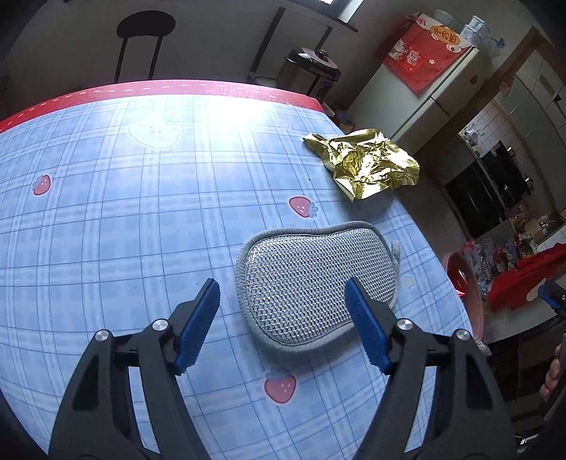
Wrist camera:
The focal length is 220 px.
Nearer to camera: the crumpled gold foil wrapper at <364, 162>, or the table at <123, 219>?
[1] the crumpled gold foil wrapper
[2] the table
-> [2] the table
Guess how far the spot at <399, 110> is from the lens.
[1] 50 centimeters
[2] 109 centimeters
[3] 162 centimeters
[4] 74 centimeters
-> [2] 109 centimeters
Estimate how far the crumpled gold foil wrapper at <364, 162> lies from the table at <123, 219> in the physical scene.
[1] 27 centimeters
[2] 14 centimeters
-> [1] 27 centimeters
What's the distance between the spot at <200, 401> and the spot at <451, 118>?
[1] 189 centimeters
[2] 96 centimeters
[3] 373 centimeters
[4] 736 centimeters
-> [1] 189 centimeters
